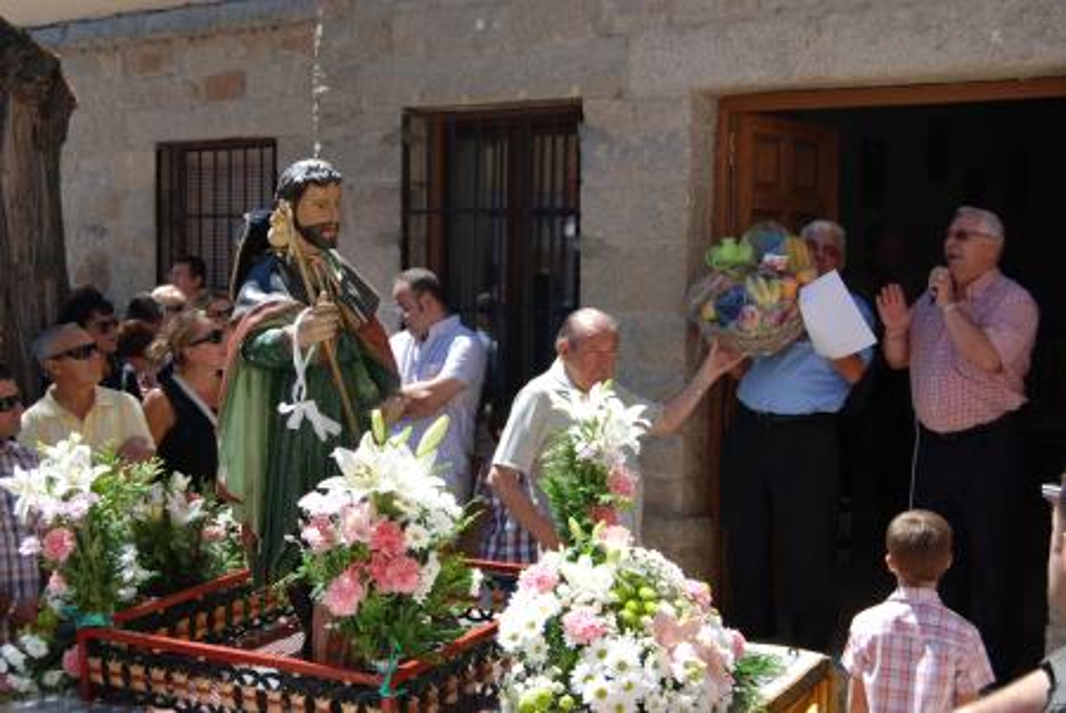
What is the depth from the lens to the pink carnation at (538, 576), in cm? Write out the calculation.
Edge pixels: (518, 578), (560, 578)
Real span across the view ≈ 10.1 cm
Span in pixels = 560 − 518 = 42 px
Focal length ≈ 1380 px
Depth = focal length × real span ÷ span in pixels = 1380 × 10.1 ÷ 42 = 331.9 cm
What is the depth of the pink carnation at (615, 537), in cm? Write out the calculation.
Edge pixels: (600, 539), (635, 539)
Real span across the view ≈ 8.8 cm
Span in pixels = 635 − 600 = 35 px
Depth = focal length × real span ÷ span in pixels = 1380 × 8.8 ÷ 35 = 347.0 cm
